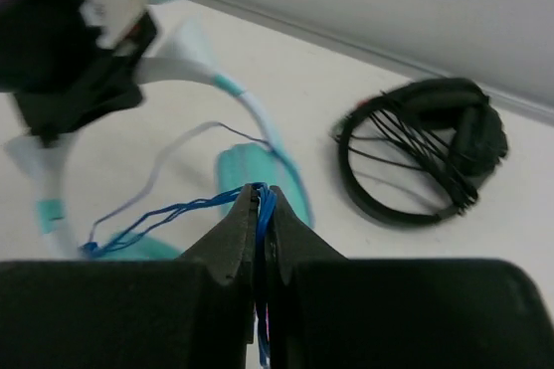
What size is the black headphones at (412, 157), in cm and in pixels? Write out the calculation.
True size ~ 17.1 cm
Edges: (344, 183), (502, 124)
Size in pixels = sqrt((502 - 344)**2 + (183 - 124)**2) = 169 px
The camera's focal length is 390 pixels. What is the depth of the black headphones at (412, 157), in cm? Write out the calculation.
Distance = focal length * true size / size in pixels = 390 * 17.1 / 169 = 39.5 cm
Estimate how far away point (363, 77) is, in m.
0.557
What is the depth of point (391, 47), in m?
0.616
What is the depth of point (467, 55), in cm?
55.8
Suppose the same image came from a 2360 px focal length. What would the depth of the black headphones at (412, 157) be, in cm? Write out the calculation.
Distance = focal length * true size / size in pixels = 2360 * 17.1 / 169 = 238.8 cm
